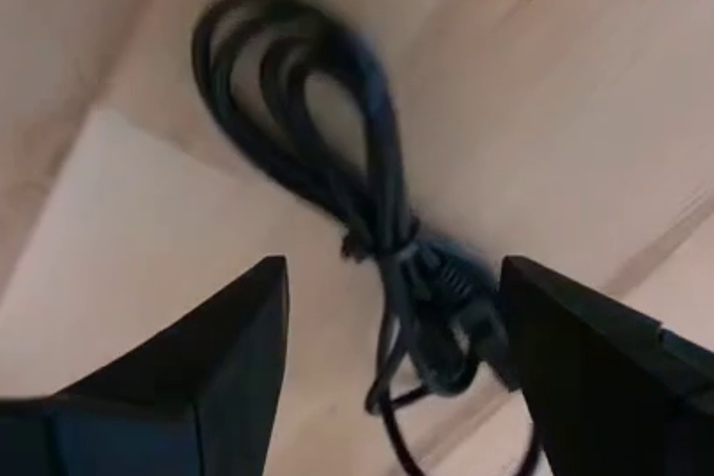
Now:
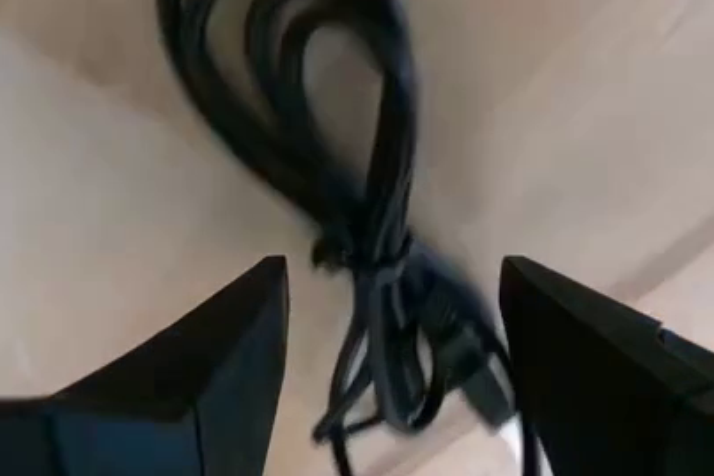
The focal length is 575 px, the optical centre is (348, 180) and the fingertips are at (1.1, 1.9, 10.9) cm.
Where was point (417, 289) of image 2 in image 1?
[431, 267]
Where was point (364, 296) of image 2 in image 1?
[387, 276]
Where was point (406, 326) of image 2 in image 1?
[431, 299]
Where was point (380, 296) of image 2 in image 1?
[400, 275]
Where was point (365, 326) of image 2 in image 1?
[394, 301]
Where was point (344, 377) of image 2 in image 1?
[385, 348]
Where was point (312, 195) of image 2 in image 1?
[335, 202]
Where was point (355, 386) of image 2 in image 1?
[393, 356]
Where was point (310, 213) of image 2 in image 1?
[337, 216]
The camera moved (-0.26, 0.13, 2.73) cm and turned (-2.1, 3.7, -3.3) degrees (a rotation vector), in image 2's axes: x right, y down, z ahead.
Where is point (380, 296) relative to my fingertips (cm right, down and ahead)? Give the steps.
In image 1: (400, 275)
Lens distortion: too large to triangulate
Depth by eye ≈ 10.8 cm
Right of the camera = (x - centre x) · depth / focal length = (380 - 348) · 10.8 / 575 = 0.6 cm
Down from the camera = (y - centre y) · depth / focal length = (296 - 180) · 10.8 / 575 = 2.2 cm
From the fingertips = (right, down, depth) - fingertips = (0.6, 2.2, 10.8) - (1.1, 1.9, 10.9) = (-0.5, 0.3, -0.1) cm
Between the fingers? yes
